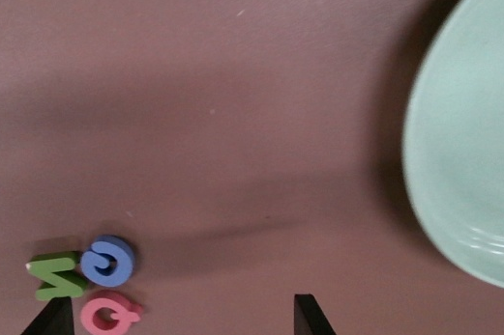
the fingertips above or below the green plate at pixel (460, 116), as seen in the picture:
Below.
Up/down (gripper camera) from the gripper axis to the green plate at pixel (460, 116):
Up.
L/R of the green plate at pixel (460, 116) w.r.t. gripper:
Right.
